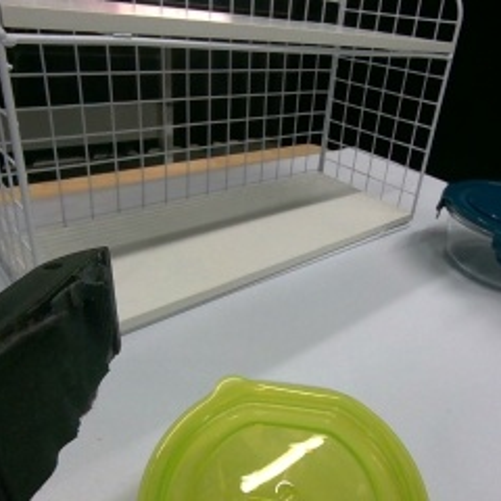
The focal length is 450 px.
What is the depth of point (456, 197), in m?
0.443
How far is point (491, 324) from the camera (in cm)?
37.9
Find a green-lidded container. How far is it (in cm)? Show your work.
Location: (284, 445)
Endpoints: (161, 438), (399, 438)
Apparent size = 399 − 161 = 238 px
Physical size ≈ 9.9 cm
Depth = focal length × physical size ÷ apparent size = 450 × 9.9 ÷ 238 = 18.7 cm
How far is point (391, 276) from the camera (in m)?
0.427
